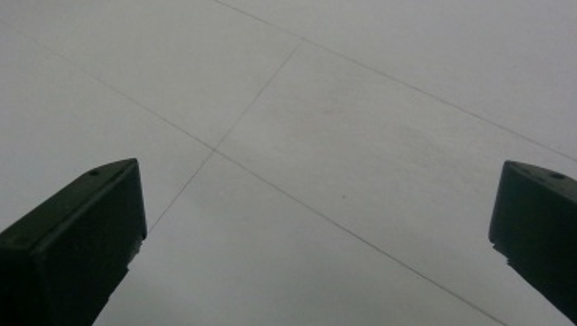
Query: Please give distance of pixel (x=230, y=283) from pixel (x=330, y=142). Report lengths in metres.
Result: 0.089
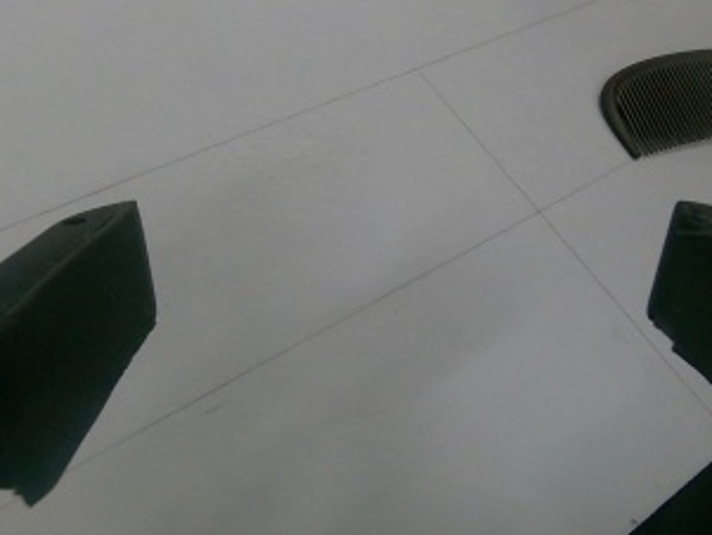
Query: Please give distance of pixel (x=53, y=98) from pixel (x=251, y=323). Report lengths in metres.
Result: 0.135
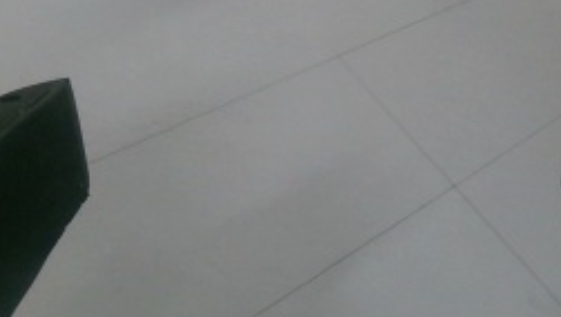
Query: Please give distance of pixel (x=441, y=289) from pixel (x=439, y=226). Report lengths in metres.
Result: 0.028
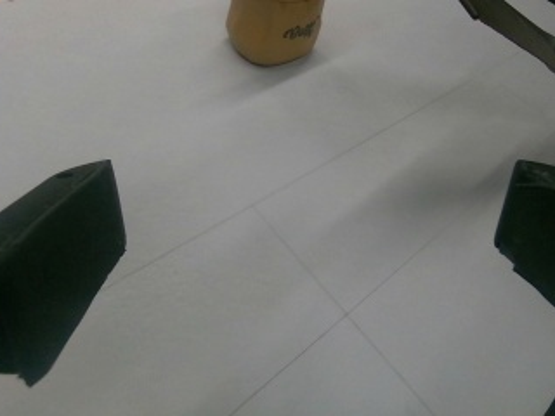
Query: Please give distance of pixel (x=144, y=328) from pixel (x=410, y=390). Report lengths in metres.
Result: 0.146
